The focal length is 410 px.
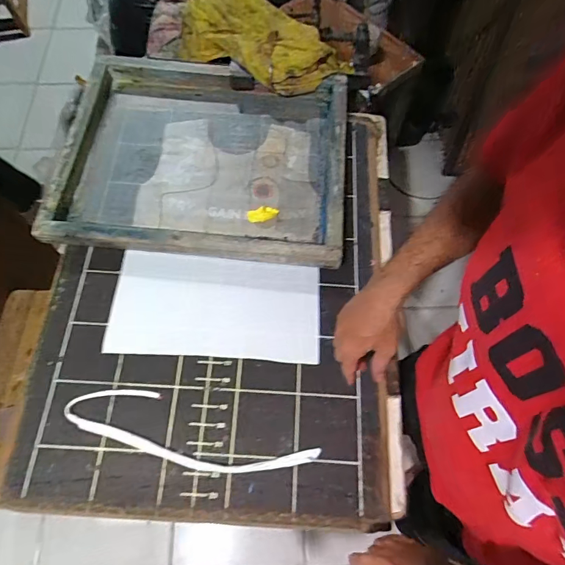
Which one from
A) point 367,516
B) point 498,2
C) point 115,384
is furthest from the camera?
point 498,2

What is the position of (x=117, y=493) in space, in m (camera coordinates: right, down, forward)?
(-0.245, 0.313, 0.603)

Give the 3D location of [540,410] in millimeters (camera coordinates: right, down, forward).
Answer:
(175, 87, 275)

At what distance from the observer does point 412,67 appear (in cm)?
125.6

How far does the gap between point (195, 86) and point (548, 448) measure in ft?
3.033

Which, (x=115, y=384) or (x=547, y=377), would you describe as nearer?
(x=547, y=377)

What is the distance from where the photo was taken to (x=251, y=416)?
25.86 inches

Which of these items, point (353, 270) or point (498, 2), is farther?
point (498, 2)

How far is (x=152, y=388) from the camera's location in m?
0.666

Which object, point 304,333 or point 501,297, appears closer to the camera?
point 501,297

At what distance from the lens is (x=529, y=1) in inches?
43.17

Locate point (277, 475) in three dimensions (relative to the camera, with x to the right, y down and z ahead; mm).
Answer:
(-7, 295, 623)

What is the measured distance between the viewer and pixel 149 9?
1.334 metres

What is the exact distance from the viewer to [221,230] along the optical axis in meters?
0.783

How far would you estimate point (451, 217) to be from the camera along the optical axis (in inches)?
18.35

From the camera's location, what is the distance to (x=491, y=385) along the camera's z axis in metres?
0.319

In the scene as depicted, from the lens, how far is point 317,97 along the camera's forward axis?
915 millimetres

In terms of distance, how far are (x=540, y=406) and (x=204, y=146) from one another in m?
0.783

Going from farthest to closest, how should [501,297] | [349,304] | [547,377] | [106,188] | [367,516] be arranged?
[106,188] > [367,516] > [349,304] > [501,297] > [547,377]

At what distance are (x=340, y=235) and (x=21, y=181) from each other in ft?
4.606

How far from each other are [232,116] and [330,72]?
0.804 feet

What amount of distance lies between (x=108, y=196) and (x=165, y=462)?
51.2 centimetres

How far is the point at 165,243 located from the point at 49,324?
0.790 feet
